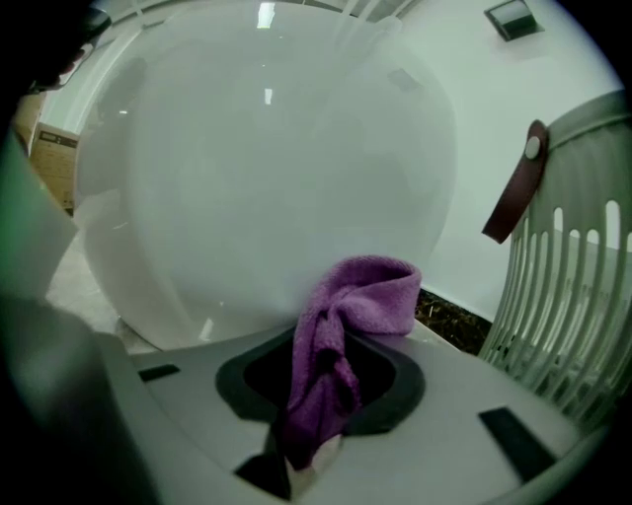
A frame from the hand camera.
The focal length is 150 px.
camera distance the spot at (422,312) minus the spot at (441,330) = 6.8cm
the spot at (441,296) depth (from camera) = 31.1cm
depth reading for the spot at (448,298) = 29.3cm
